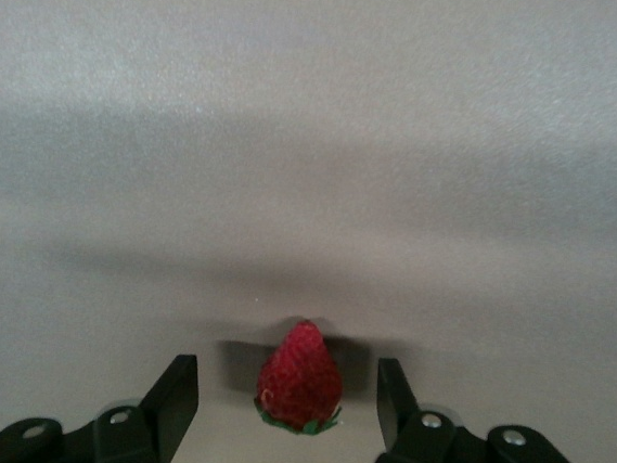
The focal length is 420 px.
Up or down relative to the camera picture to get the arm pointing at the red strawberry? up
